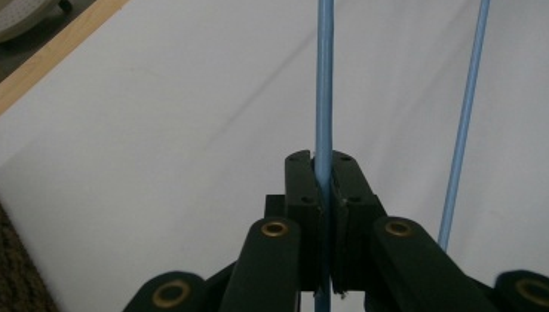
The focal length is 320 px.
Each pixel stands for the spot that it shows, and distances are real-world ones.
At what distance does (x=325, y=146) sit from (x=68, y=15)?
73.68 inches

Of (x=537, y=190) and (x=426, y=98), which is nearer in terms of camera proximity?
(x=537, y=190)

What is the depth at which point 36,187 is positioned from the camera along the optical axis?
0.295 meters

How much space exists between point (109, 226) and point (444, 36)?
0.300m

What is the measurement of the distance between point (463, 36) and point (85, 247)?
333mm

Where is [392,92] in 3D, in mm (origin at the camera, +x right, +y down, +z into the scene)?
(88, -47, 236)

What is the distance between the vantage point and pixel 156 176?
263 mm

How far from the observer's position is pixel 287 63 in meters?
0.277

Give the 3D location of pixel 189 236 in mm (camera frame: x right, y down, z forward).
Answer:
(-61, 58, 232)

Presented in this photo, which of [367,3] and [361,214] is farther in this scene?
[367,3]

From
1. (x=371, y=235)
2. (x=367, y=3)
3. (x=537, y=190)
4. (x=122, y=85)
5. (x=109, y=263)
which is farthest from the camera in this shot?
(x=122, y=85)

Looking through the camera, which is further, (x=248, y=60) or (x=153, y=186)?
(x=248, y=60)

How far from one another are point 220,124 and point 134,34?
17.3 cm

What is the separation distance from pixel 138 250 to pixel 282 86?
0.168m

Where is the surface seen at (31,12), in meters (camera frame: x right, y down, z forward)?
(-1.071, -0.633, 1.451)

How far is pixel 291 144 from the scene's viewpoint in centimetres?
24.1

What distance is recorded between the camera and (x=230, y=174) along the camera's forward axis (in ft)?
0.802

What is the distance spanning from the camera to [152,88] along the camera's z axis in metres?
0.310

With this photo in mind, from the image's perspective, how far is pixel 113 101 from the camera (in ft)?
1.040

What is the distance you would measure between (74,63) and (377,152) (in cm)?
33.9

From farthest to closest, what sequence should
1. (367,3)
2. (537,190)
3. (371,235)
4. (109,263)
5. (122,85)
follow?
1. (122,85)
2. (367,3)
3. (109,263)
4. (537,190)
5. (371,235)

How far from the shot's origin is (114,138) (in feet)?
0.967

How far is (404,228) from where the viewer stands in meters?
0.071
